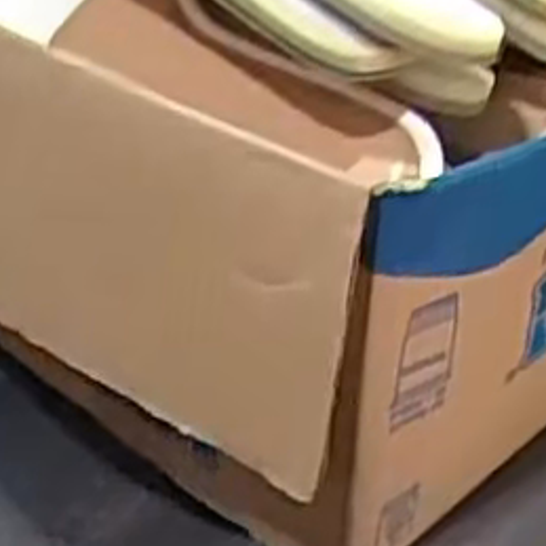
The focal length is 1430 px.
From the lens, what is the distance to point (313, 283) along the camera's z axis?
1.460 ft

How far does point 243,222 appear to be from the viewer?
45.5 centimetres

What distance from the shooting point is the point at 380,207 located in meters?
0.426

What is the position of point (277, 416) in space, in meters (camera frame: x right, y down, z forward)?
(0.002, 0.047, 0.469)

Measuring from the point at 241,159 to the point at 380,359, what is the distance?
0.262ft

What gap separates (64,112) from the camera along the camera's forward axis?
1.541 feet

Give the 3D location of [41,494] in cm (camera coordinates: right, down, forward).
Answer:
(-9.3, 8.9, 58.5)

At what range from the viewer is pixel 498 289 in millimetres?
485

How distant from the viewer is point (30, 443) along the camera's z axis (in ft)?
1.966

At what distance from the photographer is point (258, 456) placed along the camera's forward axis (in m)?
0.479

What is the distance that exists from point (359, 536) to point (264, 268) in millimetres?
113

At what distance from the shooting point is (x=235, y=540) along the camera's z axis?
0.553 m

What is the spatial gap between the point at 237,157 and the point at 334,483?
0.115 m

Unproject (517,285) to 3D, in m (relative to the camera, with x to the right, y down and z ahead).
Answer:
(0.085, 0.004, 0.493)

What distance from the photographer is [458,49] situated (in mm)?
454

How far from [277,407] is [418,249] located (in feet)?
0.235

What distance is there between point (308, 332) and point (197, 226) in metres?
0.050
